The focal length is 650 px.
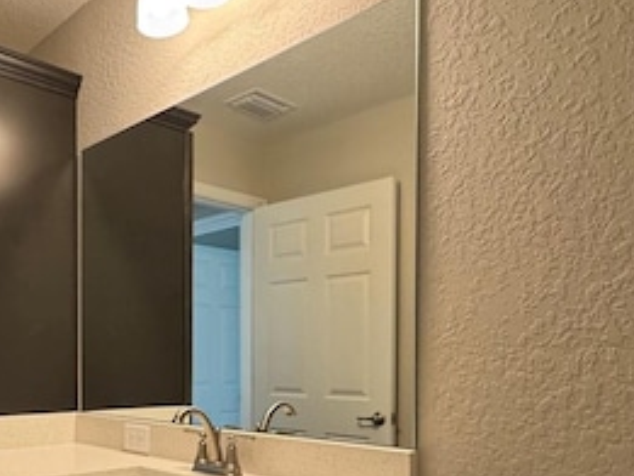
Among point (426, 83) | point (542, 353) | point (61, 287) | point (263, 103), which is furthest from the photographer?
point (61, 287)

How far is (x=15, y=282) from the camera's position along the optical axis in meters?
1.95

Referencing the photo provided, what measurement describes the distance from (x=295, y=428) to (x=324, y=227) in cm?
48

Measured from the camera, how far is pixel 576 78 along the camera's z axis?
1.26 metres

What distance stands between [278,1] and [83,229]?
96cm

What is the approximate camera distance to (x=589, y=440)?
3.75 feet

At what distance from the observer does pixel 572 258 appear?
1.21 metres

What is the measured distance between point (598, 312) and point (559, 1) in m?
0.51

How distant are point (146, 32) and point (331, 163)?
0.66m

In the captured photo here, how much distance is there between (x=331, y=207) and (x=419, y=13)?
401 mm

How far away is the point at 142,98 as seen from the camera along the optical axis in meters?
2.02

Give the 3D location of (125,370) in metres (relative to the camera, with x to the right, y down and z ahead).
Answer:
(-0.60, 0.41, 1.96)

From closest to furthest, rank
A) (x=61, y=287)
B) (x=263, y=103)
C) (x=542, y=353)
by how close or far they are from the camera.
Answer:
1. (x=542, y=353)
2. (x=263, y=103)
3. (x=61, y=287)

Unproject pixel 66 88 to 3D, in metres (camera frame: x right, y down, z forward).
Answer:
(-0.85, -0.51, 2.21)

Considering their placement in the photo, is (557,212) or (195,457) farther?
(195,457)

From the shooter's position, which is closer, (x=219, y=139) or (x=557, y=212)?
(x=557, y=212)

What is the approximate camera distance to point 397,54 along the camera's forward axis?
1484 millimetres

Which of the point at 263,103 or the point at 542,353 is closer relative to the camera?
the point at 542,353

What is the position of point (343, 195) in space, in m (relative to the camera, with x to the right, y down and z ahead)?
(0.04, -0.08, 1.56)

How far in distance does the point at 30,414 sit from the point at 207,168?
38.2 inches

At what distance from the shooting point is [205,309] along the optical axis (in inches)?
70.4

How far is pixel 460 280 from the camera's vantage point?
1319 millimetres

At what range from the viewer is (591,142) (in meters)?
1.23
